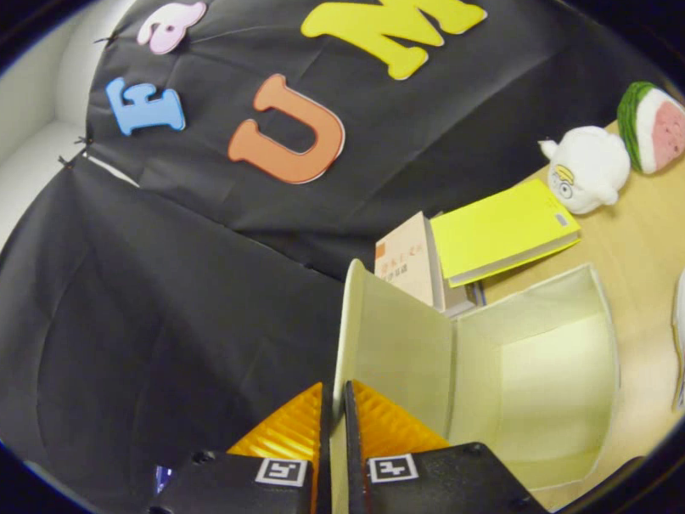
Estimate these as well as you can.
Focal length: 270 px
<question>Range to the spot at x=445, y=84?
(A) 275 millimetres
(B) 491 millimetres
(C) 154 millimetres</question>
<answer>(B)</answer>
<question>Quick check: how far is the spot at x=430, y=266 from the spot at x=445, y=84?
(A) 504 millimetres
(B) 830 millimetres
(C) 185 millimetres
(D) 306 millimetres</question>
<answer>(A)</answer>
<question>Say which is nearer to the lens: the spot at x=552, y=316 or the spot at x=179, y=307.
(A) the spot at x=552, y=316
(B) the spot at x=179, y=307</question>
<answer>(A)</answer>
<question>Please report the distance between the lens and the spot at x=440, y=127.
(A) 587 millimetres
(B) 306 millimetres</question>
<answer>(A)</answer>
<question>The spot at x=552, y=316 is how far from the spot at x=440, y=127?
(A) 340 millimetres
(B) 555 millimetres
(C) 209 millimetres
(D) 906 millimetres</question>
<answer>(B)</answer>
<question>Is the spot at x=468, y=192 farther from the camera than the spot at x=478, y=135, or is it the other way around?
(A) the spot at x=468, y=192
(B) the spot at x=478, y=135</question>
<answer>(A)</answer>
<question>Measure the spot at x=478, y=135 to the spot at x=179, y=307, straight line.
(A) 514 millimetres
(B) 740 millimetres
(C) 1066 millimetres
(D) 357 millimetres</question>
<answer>(C)</answer>
